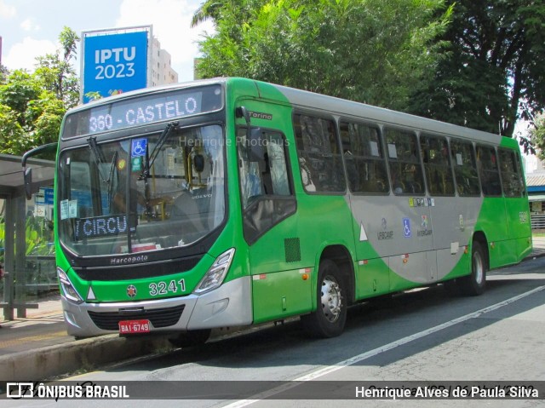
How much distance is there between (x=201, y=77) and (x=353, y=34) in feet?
12.8

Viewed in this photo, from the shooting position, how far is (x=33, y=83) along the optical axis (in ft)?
51.0

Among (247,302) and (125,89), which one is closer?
(247,302)

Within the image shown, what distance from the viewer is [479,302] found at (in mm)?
11961

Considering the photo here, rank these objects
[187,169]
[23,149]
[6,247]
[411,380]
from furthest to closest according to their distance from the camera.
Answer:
[23,149] > [6,247] > [187,169] > [411,380]

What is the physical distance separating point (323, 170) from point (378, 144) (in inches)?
70.4

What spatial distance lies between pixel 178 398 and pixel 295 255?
8.77ft

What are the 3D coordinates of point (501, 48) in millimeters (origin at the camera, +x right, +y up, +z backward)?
(8353, 5672, -22609)

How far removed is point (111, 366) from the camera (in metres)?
7.96

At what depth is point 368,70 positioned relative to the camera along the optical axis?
588 inches

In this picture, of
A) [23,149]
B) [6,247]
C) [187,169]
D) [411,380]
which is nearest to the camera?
[411,380]

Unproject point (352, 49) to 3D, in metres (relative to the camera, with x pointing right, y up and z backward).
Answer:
(1.86, 3.59, -14.48)

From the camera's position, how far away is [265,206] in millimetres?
7629

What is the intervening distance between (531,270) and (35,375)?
16.1 metres

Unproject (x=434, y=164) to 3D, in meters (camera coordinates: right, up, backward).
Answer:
(3.11, 0.75, -11.92)

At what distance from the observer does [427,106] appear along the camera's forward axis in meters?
19.8

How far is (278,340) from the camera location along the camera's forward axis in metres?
9.12

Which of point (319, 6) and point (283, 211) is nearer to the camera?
point (283, 211)

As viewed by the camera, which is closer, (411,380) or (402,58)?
(411,380)

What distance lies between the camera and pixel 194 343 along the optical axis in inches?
359

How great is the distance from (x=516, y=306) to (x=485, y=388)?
5720 mm

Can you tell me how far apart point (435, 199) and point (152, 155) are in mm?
6270

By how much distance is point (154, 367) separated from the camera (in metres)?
7.62
